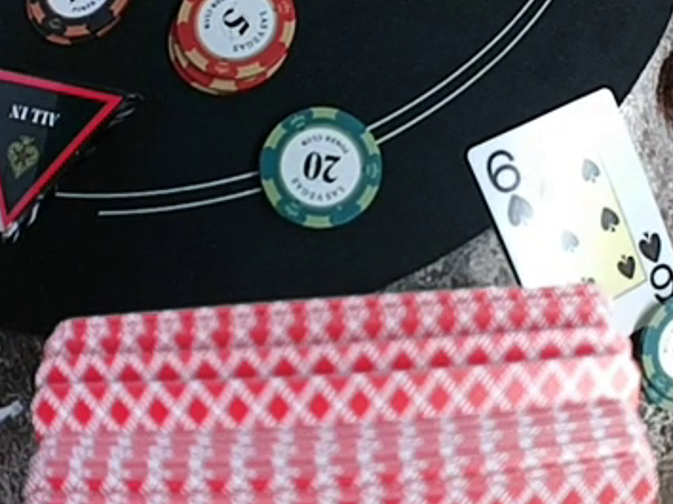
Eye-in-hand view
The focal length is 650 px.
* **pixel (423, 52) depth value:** 9in
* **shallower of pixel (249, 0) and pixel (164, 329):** Pixel (164, 329)
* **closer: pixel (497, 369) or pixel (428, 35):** Pixel (497, 369)
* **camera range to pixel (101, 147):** 8in
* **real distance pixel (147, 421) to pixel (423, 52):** 7in
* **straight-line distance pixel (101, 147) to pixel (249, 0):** 3in
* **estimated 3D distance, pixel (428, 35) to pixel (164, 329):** 7in
